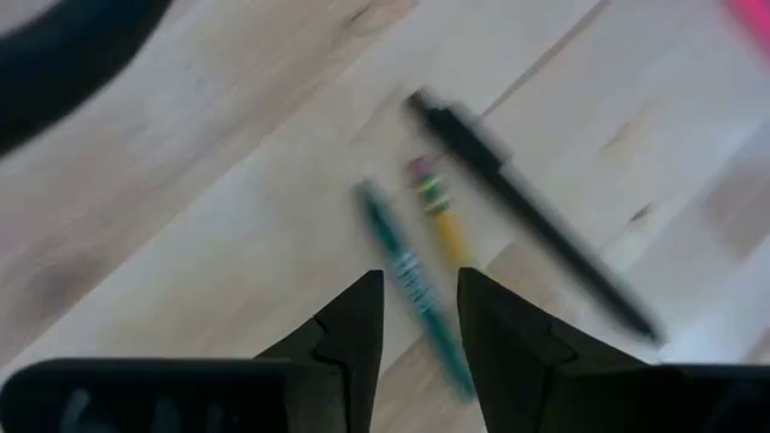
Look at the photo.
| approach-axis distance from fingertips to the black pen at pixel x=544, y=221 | 41 millimetres |
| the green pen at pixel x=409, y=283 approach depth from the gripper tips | 24 millimetres |
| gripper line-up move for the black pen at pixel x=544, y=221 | right 48 millimetres / up 5 millimetres |
